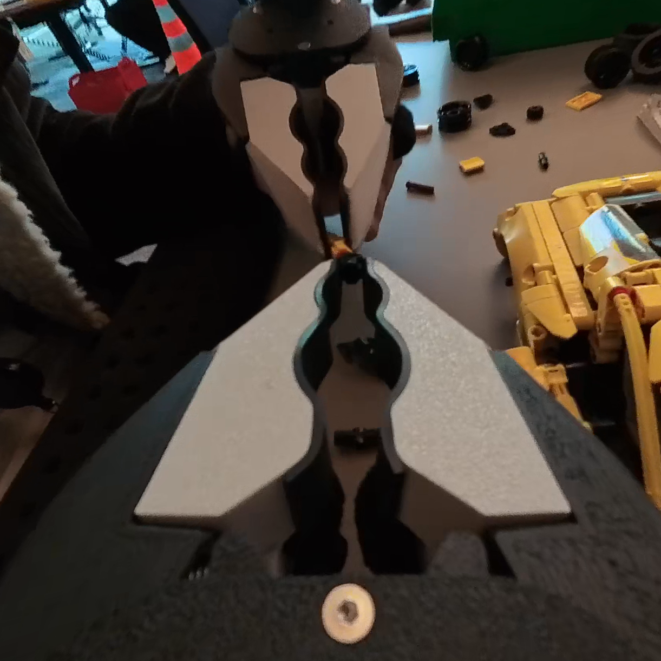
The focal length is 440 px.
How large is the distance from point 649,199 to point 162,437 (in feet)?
0.74

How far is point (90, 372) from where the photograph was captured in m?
0.26

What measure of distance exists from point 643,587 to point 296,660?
4.4 centimetres

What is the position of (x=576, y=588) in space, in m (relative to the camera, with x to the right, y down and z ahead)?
(0.032, 0.032, 0.055)

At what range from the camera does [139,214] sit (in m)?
0.34

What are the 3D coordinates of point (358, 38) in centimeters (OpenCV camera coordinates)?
(1.4, -14.3, 20.6)

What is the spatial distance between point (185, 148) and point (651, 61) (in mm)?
393

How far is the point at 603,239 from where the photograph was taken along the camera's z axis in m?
0.17

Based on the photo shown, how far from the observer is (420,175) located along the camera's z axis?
0.35 meters

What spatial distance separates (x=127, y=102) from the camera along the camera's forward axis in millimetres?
321

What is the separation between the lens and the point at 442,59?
49.8cm

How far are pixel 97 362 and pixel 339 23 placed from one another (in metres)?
0.23

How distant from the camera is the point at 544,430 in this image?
0.247 feet

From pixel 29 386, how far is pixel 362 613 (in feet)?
0.90

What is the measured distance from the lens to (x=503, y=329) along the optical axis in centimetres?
23.0

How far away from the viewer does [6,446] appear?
26.2cm

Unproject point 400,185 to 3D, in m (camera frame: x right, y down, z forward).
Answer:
(0.059, -0.119, 0.347)
